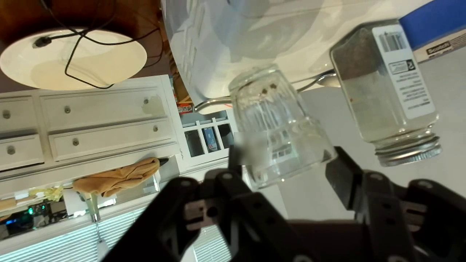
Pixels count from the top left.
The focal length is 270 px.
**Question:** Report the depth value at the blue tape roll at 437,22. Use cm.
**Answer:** about 19.2 cm

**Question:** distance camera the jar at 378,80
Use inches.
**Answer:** about 7.5 in

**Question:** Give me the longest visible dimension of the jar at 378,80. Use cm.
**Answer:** about 10.5 cm

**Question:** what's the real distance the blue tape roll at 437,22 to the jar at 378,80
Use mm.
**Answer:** about 60 mm

